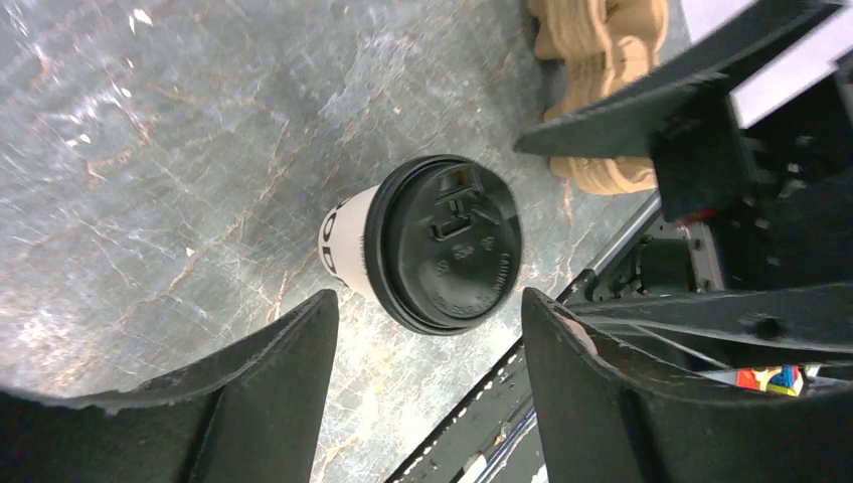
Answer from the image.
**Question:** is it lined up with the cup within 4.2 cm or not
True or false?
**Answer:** True.

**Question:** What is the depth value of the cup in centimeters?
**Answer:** About 19.2 cm.

